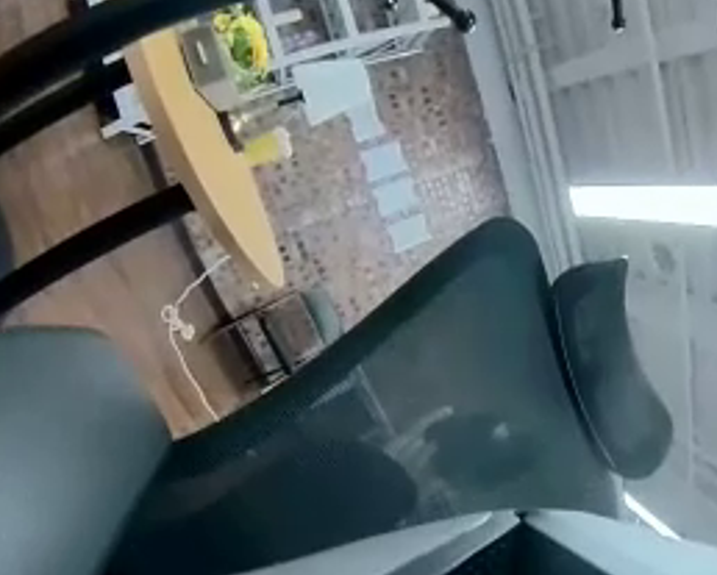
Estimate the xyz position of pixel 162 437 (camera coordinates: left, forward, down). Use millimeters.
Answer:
(100, 208, 72)

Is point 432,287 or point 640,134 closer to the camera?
point 432,287

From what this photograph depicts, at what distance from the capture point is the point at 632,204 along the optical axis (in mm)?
1726

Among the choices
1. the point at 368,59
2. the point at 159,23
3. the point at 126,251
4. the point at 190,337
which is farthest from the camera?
the point at 368,59

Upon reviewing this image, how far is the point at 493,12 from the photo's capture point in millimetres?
2471

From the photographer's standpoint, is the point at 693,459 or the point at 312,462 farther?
the point at 693,459

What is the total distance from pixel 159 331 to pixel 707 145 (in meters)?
2.79

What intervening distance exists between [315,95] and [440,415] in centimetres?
83.8

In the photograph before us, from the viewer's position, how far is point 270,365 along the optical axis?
103.72 inches

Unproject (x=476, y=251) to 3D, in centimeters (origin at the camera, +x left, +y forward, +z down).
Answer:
(-12.4, 43.5, -3.9)

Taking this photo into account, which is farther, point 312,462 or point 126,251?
point 126,251

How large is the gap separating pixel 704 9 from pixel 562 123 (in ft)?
4.15

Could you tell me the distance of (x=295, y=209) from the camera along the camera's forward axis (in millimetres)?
2689

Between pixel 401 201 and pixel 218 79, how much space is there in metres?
2.08

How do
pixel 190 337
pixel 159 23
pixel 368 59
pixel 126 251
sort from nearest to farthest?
pixel 159 23
pixel 126 251
pixel 190 337
pixel 368 59

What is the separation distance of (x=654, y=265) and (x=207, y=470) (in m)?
2.63

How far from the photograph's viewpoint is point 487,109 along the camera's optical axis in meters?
2.65

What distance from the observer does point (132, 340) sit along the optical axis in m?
1.60

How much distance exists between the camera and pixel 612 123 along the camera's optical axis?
6.909ft

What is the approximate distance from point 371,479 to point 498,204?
273.6 cm

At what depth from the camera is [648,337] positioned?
2.35 metres

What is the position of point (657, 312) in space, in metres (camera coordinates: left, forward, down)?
(-1.864, 2.193, 0.162)

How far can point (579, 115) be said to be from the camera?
2367 mm
